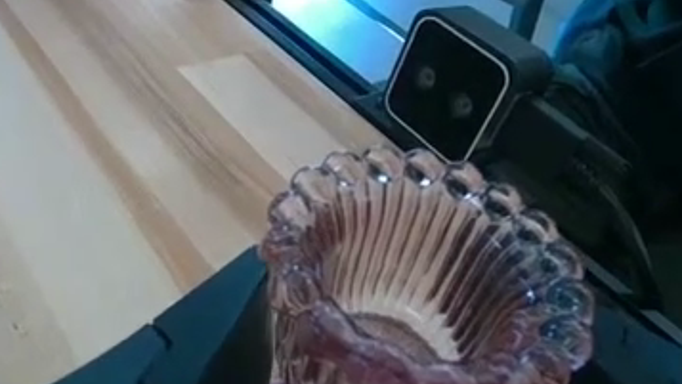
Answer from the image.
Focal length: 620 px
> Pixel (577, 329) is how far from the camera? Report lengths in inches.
2.9in
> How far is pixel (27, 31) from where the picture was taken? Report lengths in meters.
0.255m
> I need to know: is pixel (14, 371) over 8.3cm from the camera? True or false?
True
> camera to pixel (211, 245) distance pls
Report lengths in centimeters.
19.1cm
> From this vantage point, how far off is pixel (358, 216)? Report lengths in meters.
0.085m
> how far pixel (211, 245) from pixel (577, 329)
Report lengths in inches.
5.4in
